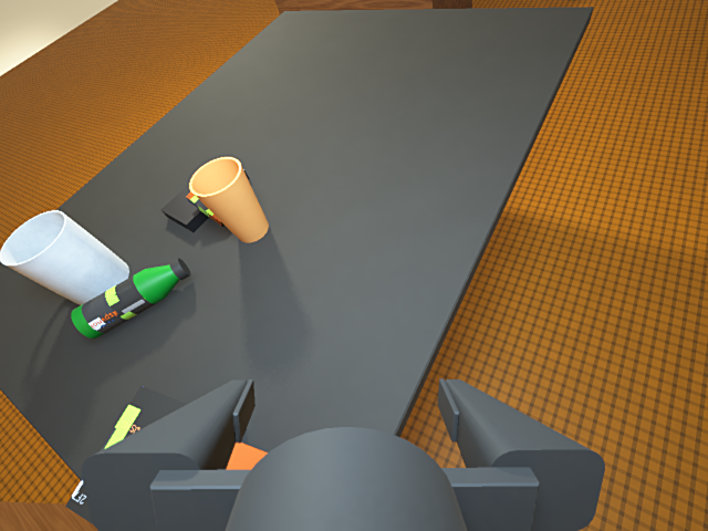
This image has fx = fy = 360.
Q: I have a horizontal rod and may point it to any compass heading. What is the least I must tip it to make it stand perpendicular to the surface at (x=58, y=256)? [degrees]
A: 0
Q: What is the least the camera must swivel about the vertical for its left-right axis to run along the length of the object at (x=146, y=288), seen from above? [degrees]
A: 30
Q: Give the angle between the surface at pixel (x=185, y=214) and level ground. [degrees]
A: 0
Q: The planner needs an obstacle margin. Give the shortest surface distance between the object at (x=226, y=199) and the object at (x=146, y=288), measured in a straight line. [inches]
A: 3.2
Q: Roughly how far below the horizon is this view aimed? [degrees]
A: 53
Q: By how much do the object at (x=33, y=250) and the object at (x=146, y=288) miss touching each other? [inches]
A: 0.8
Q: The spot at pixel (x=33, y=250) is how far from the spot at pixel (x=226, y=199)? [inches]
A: 12.2
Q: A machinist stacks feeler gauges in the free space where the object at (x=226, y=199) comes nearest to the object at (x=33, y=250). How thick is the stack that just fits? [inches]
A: 6.9
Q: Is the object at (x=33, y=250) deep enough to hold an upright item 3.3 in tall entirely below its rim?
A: yep
